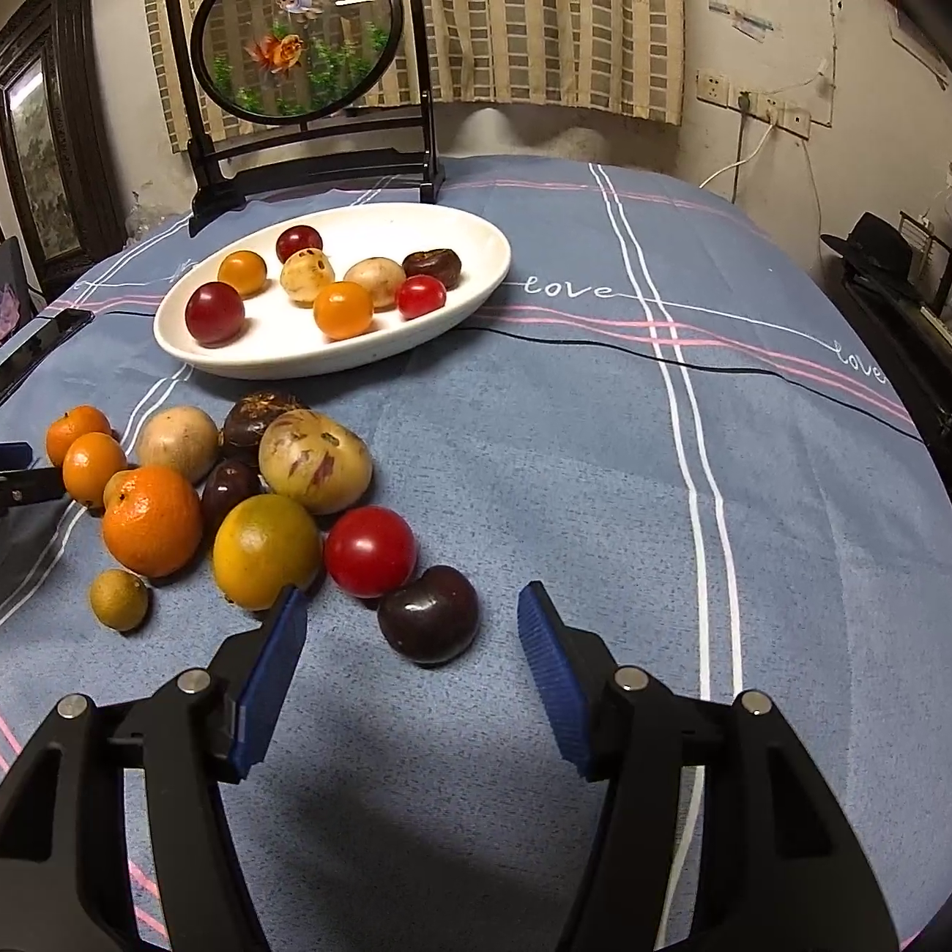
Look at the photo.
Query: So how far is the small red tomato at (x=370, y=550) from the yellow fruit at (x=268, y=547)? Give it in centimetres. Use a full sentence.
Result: The distance from the small red tomato at (x=370, y=550) to the yellow fruit at (x=268, y=547) is 3.4 centimetres.
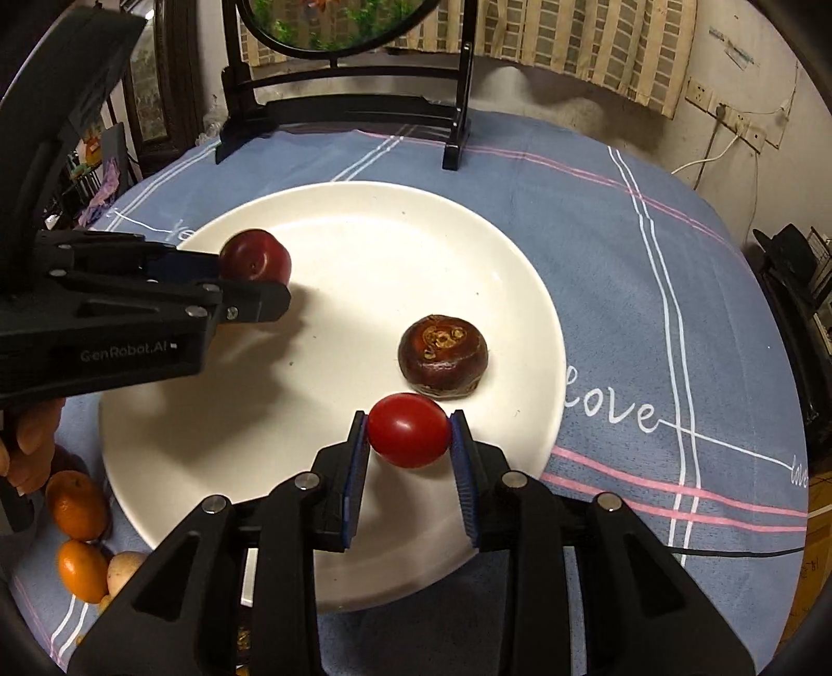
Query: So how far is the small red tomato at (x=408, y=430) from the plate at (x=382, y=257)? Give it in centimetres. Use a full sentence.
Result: The distance from the small red tomato at (x=408, y=430) to the plate at (x=382, y=257) is 13.1 centimetres.
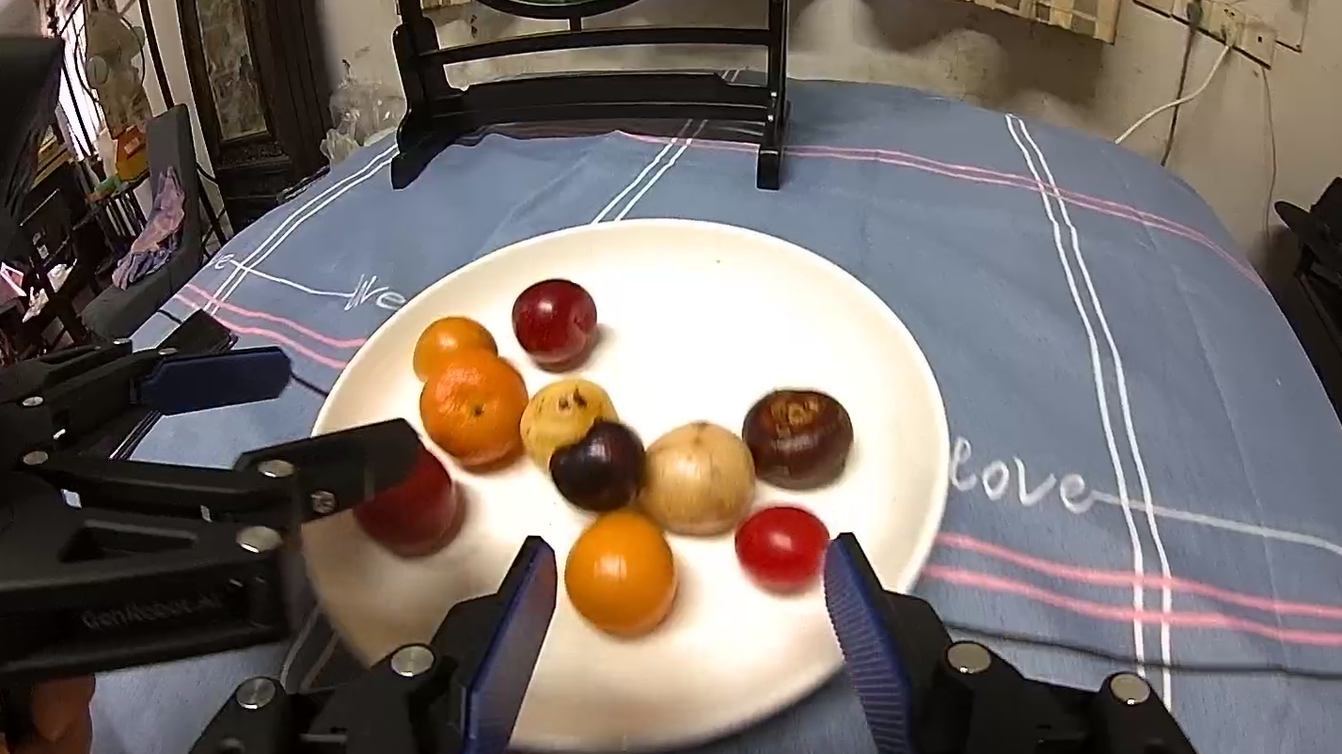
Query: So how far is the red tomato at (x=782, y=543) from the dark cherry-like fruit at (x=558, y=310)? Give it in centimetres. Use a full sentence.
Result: The distance from the red tomato at (x=782, y=543) to the dark cherry-like fruit at (x=558, y=310) is 14.2 centimetres.
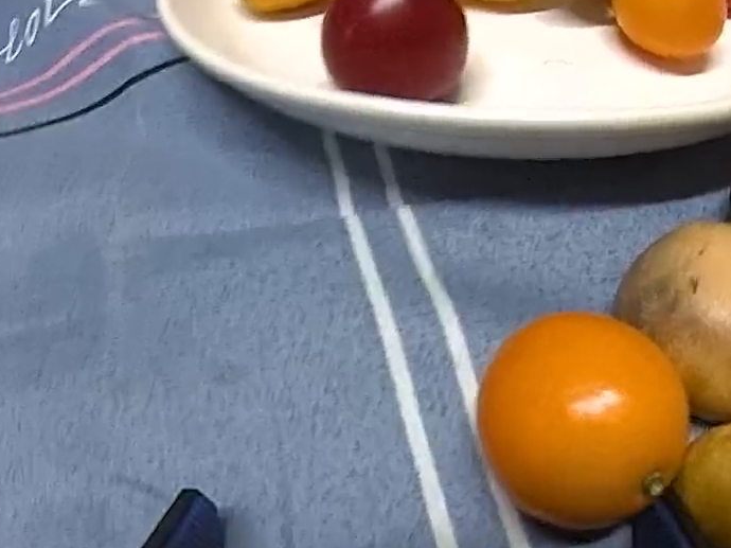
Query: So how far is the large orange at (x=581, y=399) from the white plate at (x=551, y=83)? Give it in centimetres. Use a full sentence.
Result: The distance from the large orange at (x=581, y=399) to the white plate at (x=551, y=83) is 12.5 centimetres.
